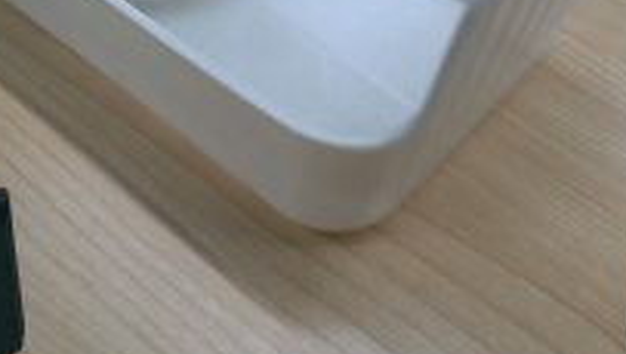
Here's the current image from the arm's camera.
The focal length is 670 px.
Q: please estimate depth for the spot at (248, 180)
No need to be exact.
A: 179 mm
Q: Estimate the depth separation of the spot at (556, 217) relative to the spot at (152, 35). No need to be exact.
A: 41 mm
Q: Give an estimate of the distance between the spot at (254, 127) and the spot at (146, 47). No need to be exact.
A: 37 mm
